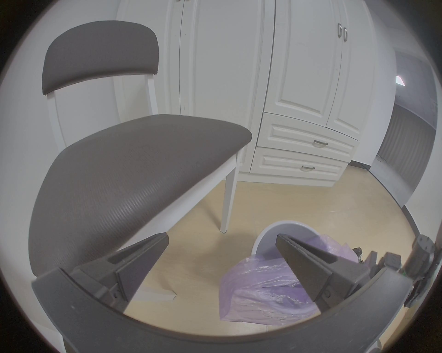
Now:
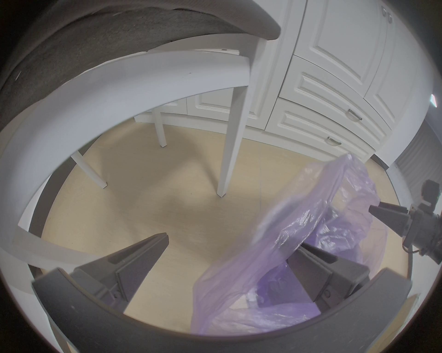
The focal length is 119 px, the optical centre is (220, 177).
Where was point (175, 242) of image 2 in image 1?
[193, 274]
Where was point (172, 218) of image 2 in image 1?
[187, 255]
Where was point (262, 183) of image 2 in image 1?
[254, 216]
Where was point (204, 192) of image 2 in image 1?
[210, 231]
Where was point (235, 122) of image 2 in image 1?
[229, 185]
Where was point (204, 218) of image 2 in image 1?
[213, 251]
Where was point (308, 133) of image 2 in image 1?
[285, 167]
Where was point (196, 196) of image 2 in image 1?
[204, 235]
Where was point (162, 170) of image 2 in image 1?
hidden
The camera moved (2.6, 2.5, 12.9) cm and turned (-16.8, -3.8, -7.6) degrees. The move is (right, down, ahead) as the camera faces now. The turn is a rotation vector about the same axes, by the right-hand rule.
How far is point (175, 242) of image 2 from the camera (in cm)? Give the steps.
Match in image 1: (193, 274)
Lens distortion: too large to triangulate
Estimated depth ≈ 31.6 cm
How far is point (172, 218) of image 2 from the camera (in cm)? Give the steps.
Match in image 1: (187, 255)
Lens distortion: too large to triangulate
Estimated depth ≈ 35.6 cm
